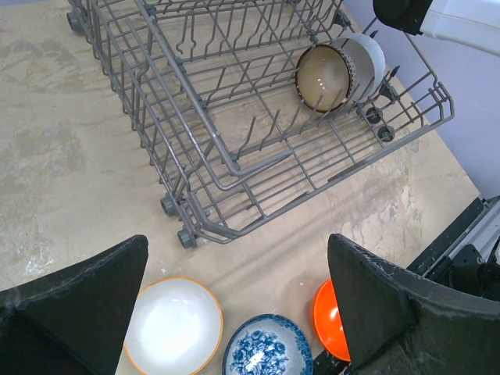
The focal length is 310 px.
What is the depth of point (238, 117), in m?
0.54
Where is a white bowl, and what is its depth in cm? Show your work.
Location: (362, 47)
Opposite edges: (352, 33), (373, 92)
Apparent span = sqrt((373 - 352)^2 + (92 - 33)^2) = 63 px
Actual span: about 10.7 cm
Depth = focal length * actual span / apparent span = 310 * 10.7 / 63 = 52.7 cm
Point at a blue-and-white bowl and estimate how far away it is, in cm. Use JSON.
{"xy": [269, 345], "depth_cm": 41.7}
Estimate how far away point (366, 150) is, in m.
0.62
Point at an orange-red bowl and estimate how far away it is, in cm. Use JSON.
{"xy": [326, 320], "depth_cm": 44.5}
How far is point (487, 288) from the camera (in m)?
0.50
